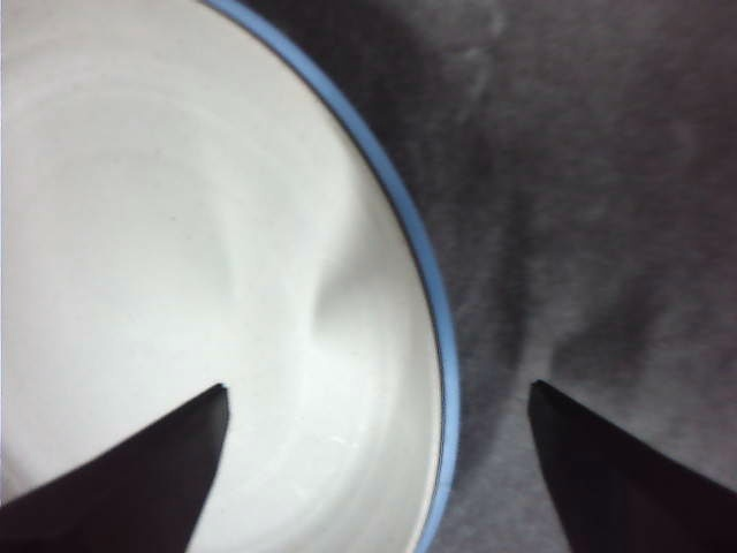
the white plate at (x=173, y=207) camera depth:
15.6 centimeters
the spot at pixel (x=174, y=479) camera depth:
9.6 centimeters
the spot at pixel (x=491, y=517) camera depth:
15.2 centimeters
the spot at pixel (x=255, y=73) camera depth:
12.6 centimeters
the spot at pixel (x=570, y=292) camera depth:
12.8 centimeters
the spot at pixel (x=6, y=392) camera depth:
20.1 centimeters
